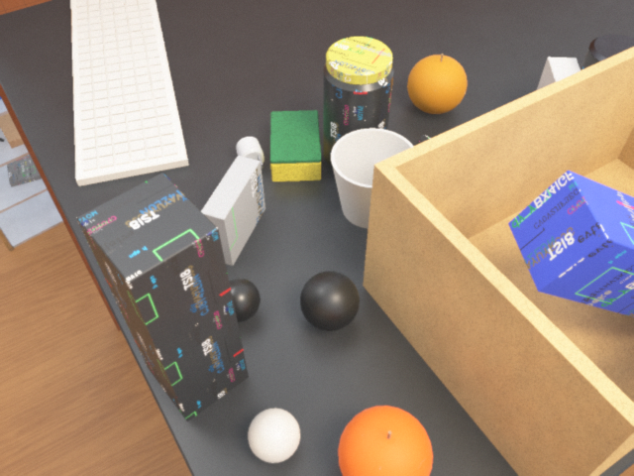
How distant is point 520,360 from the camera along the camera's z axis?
0.420 meters

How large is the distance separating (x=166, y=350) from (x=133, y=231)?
9.8 cm

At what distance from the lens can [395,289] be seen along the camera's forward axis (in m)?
0.551

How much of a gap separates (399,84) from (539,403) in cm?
52.8

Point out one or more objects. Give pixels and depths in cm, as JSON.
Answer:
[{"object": "ball", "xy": [273, 435], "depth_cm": 47.5}, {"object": "keyboard", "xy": [122, 92], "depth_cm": 80.2}]

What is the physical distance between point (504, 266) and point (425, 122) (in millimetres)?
243

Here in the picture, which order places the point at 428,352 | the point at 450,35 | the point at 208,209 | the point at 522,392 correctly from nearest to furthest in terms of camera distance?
the point at 522,392, the point at 428,352, the point at 208,209, the point at 450,35

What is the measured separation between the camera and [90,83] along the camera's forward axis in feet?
2.666

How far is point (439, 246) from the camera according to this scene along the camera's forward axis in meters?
0.451

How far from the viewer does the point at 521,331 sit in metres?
0.404

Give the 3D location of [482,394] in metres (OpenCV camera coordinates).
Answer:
(0.135, 0.127, 0.489)

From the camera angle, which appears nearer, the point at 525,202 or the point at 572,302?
the point at 572,302

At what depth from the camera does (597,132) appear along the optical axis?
25.58 inches

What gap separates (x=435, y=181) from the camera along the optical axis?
0.534 meters

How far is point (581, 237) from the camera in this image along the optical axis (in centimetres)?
43.8

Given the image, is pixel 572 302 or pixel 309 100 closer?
pixel 572 302

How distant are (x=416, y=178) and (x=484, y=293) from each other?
0.131 m

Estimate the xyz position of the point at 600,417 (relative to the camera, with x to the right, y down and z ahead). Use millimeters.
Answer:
(175, 111, 369)
